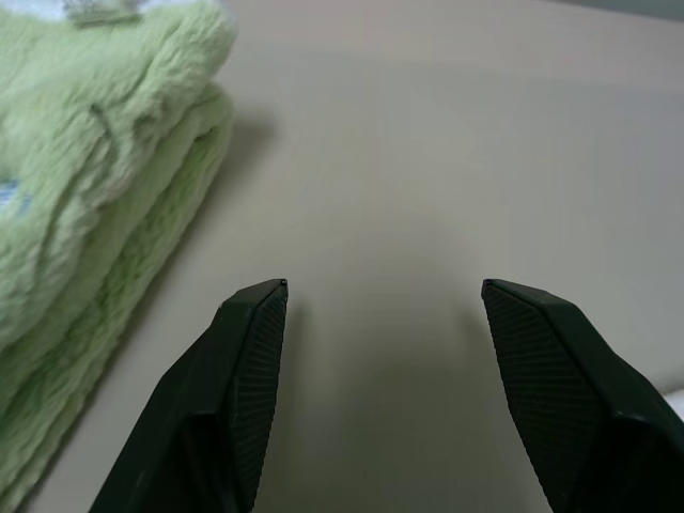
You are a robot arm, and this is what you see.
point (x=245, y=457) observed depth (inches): 2.7
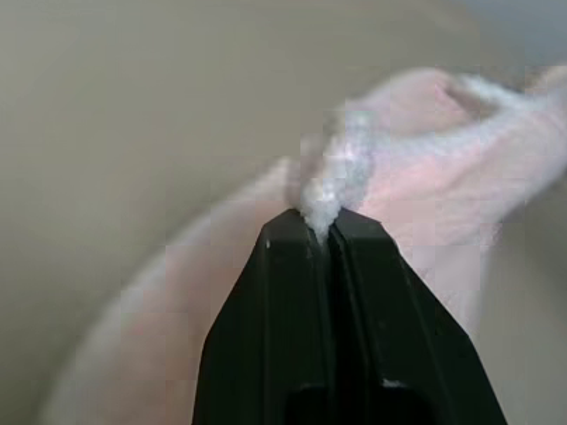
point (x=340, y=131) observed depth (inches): 4.0
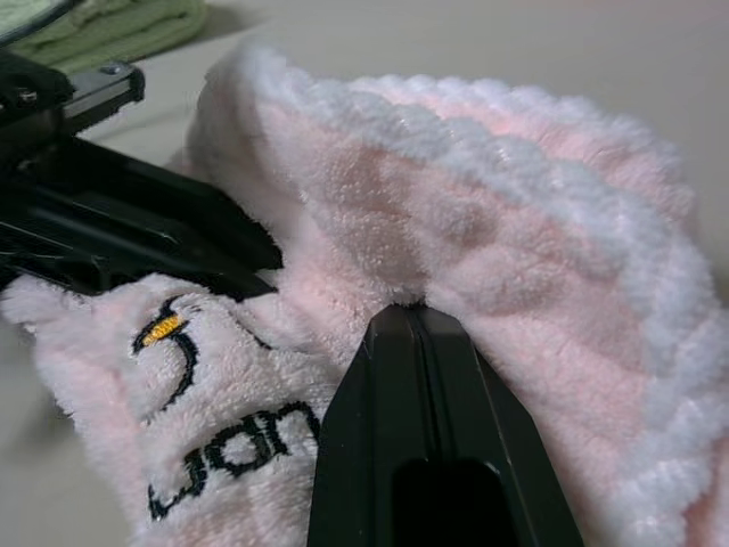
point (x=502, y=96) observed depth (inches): 3.4
